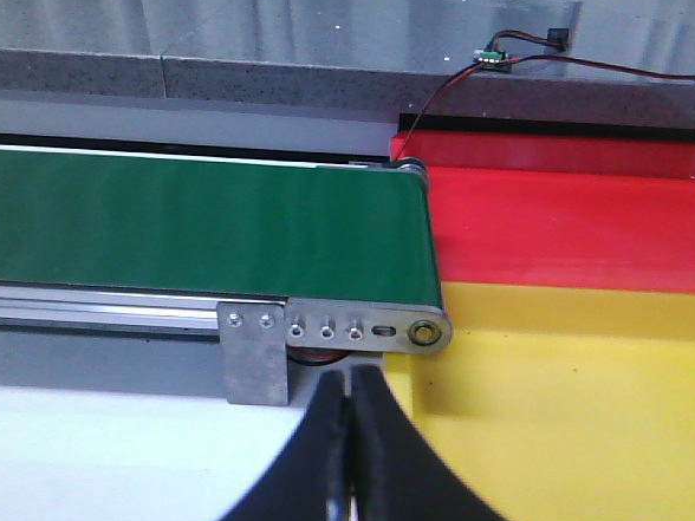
Less than 0.4 m from the camera: is that where the spot at (359,301) is? Return JSON. Answer: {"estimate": true}
Determine whether the spot at (406,255) or the spot at (310,500) is closer to the camera. Return JSON. Answer: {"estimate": "spot at (310,500)"}
If I'm looking through this camera, how far away is the spot at (240,290)? Report lengths in m. Roughly is fine. Return JSON. Answer: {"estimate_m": 0.29}
How far into the scene is the spot at (44,234), counting from the camera? Report lengths in m. Roughly is fine. Return JSON. Answer: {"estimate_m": 0.33}
the spot at (552,255) or the spot at (400,247) nearer to camera
Return JSON. Answer: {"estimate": "spot at (400,247)"}
